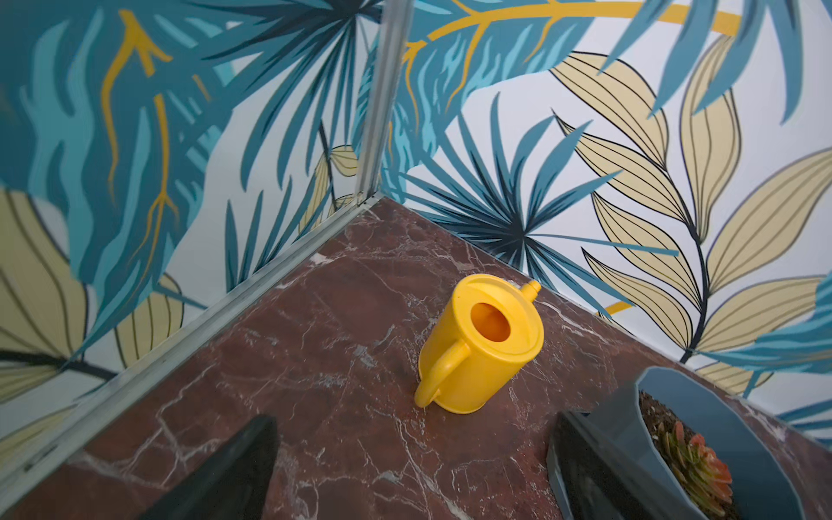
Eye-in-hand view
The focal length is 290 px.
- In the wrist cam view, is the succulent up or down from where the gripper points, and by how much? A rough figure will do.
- Estimate: 17 cm down.
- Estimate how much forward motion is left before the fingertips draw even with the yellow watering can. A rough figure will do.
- Roughly 13 cm.
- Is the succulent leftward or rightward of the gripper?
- Going by the photo, right.
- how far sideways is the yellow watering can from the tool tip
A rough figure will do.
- About 5 cm right, I think.
